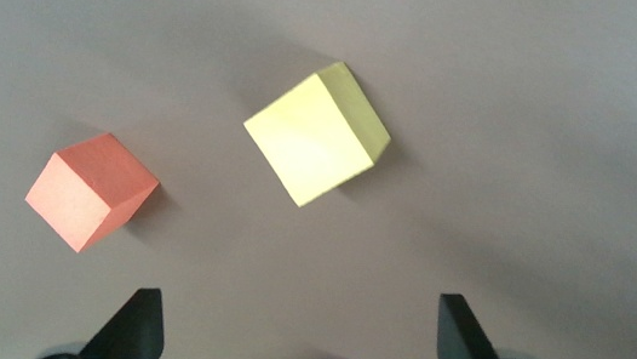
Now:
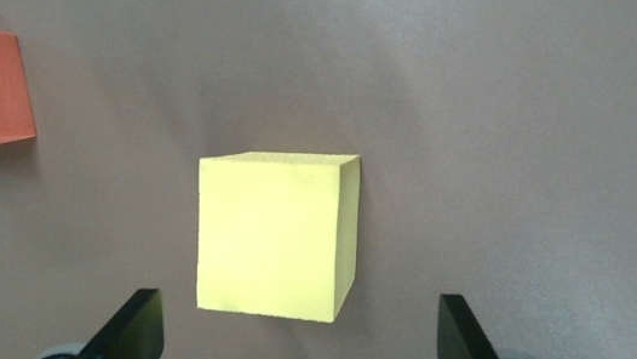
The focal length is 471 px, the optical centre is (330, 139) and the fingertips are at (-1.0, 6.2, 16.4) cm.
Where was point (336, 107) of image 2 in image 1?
[309, 41]
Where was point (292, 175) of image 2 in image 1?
[296, 96]
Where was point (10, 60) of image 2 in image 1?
[116, 147]
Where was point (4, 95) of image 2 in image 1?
[126, 168]
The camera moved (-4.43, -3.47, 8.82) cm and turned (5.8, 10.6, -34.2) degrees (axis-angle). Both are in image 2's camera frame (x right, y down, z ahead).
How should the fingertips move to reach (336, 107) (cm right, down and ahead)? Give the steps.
In image 1: (309, 41)
Lens distortion: small
Without the rotation = (309, 41) rotated by (-5.8, -10.6, 34.2) degrees = (272, 66)
Parallax in x = 272 - 336 = -64 px
Pixels from centre = 272 - 330 = -58 px
Depth = (focal length × move right - pixels from centre × move ahead) / parallax = (471 × (-4.43) - (-58) × 8.82) / (-64) = (-2086.53 - (-511.56)) / (-64) = -1574.97 / (-64) = 24.6 cm
Right of the camera = (x - centre x) × depth / focal length = (336 - 330) × 24.6 / 471 = 0.3 cm
Down from the camera = (y - centre y) × depth / focal length = (107 - 139) × 24.6 / 471 = -1.7 cm
Offset = (right, down, depth) - fingertips = (0.3, -1.7, 24.6) - (-1.0, 6.2, 16.4) = (1.3, -7.9, 8.2) cm
Is that point where the fingertips would close? no
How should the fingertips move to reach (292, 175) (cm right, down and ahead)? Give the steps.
In image 1: (296, 96)
Lens distortion: small
Without the rotation = (296, 96) rotated by (-5.8, -10.6, 34.2) degrees = (229, 103)
Parallax in y = 103 - 175 = -72 px
Pixels from centre = 103 - 139 = -36 px
Depth = (focal length × move down - pixels from centre × move ahead) / parallax = (471 × (-3.47) - (-36) × 8.82) / (-72) = (-1634.37 - (-317.52)) / (-72) = -1316.85 / (-72) = 18.3 cm
Right of the camera = (x - centre x) × depth / focal length = (292 - 330) × 18.3 / 471 = -1.5 cm
Down from the camera = (y - centre y) × depth / focal length = (175 - 139) × 18.3 / 471 = 1.4 cm
Offset = (right, down, depth) - fingertips = (-1.5, 1.4, 18.3) - (-1.0, 6.2, 16.4) = (-0.5, -4.8, 1.9) cm
Is that point where the fingertips would close? no
